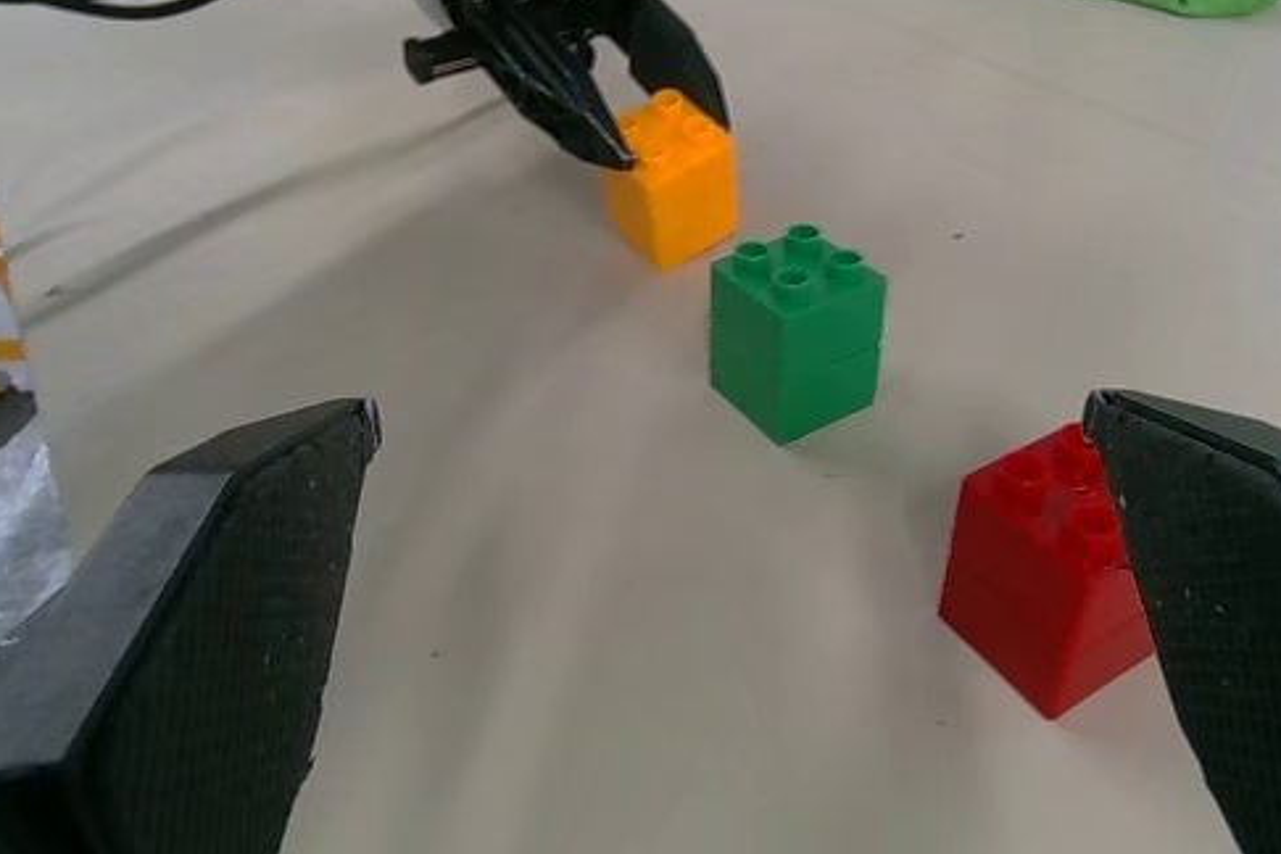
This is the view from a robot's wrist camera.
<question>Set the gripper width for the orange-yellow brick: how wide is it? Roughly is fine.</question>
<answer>45 millimetres.</answer>
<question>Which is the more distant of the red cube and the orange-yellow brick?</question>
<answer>The orange-yellow brick.</answer>
